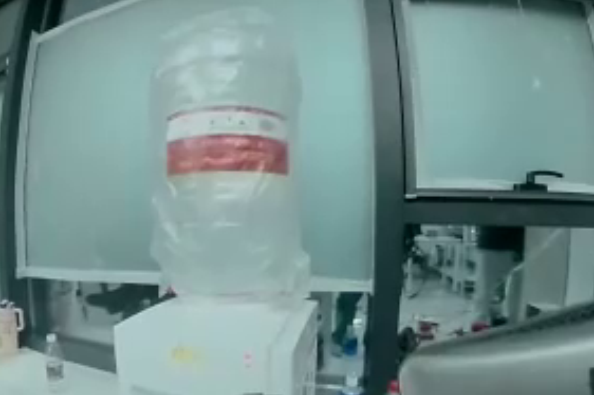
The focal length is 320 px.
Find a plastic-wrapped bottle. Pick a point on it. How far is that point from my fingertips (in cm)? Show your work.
Where the fingertips would meet: at (283, 387), depth ≈ 11.0 cm
Plastic-wrapped bottle: at (225, 81), depth ≈ 45.0 cm
Forward = object depth − fingertip depth = 45.0 − 11.0 = 34.0 cm
Right of the fingertips ≈ -6.3 cm
Down from the fingertips ≈ -29.5 cm
Total distance = √(forward² + right² + down²) = √(34.0² + (-6.3)² + (-29.5)²) = 45.5 cm
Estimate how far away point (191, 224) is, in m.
0.47
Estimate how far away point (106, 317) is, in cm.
136.2
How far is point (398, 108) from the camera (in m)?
0.85
